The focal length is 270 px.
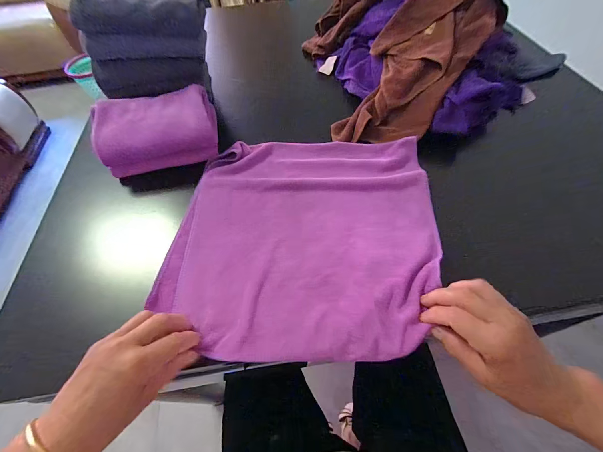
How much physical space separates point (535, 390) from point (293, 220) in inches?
11.97

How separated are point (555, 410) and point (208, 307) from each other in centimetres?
34.4

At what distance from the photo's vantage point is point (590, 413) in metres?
0.229

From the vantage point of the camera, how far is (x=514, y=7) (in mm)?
641

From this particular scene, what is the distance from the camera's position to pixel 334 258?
0.350 m

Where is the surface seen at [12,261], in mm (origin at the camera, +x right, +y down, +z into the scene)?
(-1511, 185, 1419)

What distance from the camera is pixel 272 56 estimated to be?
29.73 inches

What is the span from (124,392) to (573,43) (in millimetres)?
927

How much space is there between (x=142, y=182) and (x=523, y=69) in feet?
2.655

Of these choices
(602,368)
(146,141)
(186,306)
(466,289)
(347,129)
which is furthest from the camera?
(602,368)

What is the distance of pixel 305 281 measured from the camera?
1.090ft

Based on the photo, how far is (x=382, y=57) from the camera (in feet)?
1.688

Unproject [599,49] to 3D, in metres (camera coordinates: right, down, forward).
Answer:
(0.568, -0.337, 0.517)

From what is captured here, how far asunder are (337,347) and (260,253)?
0.145 meters

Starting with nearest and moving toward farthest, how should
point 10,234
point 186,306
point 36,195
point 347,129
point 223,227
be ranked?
point 186,306 < point 223,227 < point 347,129 < point 10,234 < point 36,195

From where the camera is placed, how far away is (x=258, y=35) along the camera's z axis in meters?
0.722

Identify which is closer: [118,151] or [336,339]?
[336,339]

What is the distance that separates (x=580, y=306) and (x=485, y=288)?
0.490 metres

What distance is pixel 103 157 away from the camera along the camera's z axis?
404mm

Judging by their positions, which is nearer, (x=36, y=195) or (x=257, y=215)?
(x=257, y=215)

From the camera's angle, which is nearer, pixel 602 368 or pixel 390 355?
pixel 390 355

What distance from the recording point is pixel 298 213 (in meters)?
0.391

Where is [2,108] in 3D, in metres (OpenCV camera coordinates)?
(-1.578, -0.625, 1.434)
